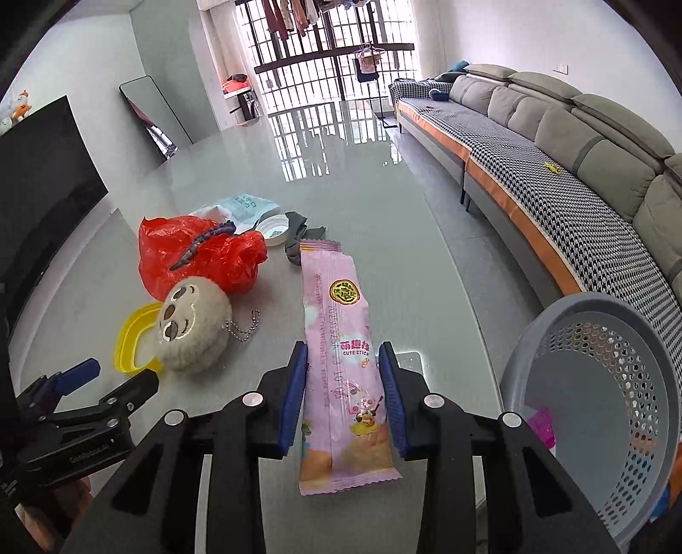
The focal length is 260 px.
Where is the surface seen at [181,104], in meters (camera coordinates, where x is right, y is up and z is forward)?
(-1.357, 1.568, 1.461)

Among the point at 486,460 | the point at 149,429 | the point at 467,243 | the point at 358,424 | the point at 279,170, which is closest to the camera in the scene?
the point at 486,460

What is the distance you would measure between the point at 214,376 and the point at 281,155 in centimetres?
41.4

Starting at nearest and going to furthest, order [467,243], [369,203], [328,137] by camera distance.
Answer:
[369,203], [328,137], [467,243]

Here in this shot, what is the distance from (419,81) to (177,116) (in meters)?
2.415

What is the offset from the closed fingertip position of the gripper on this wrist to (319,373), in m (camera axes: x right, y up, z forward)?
(-0.011, 0.002, -0.024)

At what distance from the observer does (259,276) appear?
225mm

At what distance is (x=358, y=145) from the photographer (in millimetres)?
399

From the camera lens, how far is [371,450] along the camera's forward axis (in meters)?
0.087

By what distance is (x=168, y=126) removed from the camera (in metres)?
1.534

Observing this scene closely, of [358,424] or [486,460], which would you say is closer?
[486,460]

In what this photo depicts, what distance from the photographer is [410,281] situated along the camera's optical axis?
7.65 inches

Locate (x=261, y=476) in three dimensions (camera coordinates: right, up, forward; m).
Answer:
(-0.048, -0.108, 0.119)

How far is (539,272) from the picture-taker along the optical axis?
2.413 ft

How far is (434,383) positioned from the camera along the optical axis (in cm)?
14.2

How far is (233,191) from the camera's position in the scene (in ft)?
1.200

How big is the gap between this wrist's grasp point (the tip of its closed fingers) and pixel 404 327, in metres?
0.058

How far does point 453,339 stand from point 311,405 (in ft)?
0.343

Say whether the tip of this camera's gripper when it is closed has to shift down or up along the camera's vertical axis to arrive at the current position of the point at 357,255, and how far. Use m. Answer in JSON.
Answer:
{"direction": "up", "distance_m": 0.066}

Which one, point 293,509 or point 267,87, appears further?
point 267,87

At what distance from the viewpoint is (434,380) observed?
14.3 cm

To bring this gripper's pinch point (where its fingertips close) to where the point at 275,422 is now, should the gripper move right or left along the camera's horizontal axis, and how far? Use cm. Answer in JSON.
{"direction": "left", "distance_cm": 2.1}

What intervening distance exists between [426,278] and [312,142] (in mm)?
409

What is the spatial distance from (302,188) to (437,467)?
0.332 metres

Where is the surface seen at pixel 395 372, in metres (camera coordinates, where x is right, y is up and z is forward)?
(0.020, -0.030, 0.093)

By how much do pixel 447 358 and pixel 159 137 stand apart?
8.089 feet

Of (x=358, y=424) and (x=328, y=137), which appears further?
(x=328, y=137)
